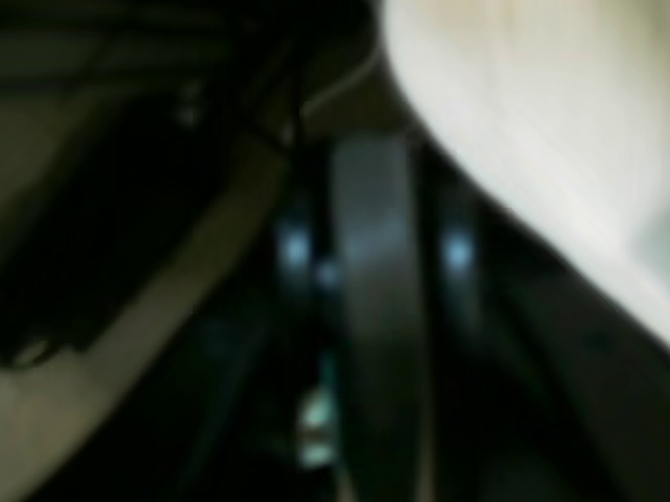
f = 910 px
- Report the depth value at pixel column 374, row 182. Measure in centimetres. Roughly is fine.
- Roughly 10 centimetres.
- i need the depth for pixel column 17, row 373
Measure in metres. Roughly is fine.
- 0.96 metres or so.
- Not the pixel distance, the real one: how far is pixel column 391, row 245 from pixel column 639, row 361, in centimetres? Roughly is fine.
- roughly 3 centimetres
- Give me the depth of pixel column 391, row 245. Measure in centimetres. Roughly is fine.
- Looks like 9 centimetres.
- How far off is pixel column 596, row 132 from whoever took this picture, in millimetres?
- Approximately 123 millimetres.
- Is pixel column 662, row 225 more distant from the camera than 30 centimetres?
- no
